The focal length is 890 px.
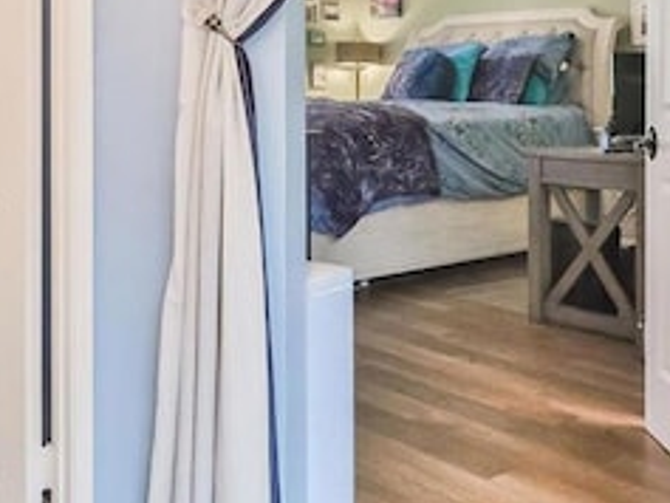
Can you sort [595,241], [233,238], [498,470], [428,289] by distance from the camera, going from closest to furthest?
[233,238], [498,470], [595,241], [428,289]

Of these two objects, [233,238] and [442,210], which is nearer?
[233,238]

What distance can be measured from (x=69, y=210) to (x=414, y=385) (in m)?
1.72

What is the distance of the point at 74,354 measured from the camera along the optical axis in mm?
1977

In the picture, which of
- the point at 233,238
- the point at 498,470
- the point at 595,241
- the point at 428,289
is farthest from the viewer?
the point at 428,289

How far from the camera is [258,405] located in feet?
6.09

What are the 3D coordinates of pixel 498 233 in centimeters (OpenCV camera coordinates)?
(97, -12, 517)

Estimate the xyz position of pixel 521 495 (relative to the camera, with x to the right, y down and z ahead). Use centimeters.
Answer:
(51, 64, 245)

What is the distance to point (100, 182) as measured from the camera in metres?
1.95

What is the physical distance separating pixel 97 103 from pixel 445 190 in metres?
3.04

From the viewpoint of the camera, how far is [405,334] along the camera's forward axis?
3957 mm

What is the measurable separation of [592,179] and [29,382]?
244 cm

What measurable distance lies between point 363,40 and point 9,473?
20.2ft

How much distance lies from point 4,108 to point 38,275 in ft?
1.22

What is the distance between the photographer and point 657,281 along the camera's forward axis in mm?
2660

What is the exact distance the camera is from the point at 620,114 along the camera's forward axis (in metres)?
4.04

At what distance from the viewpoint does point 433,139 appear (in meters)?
4.67

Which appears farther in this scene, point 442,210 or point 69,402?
point 442,210

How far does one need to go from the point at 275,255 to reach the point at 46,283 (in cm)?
54

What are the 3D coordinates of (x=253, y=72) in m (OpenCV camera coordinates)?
(-0.17, -0.38, 1.87)

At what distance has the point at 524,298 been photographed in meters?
4.54

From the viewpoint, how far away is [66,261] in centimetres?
195

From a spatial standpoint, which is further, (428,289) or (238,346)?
(428,289)
